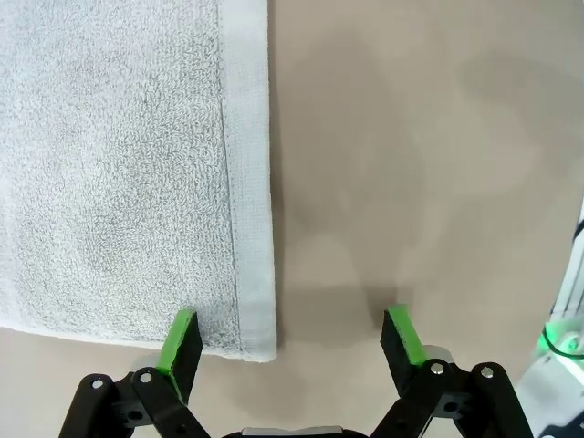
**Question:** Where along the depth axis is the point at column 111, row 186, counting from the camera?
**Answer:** I'd estimate 127 millimeters.

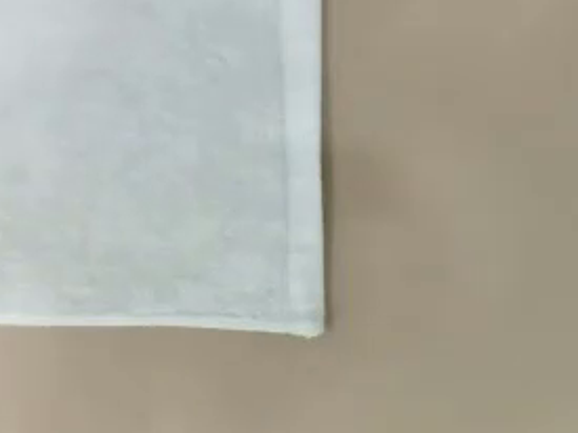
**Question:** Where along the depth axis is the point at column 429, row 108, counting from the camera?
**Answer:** I'd estimate 320 millimeters.

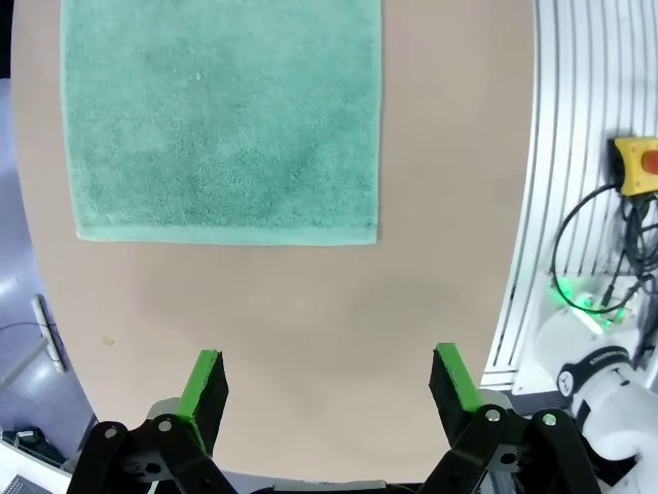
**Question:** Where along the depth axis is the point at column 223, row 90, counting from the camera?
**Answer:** I'd estimate 313 millimeters.

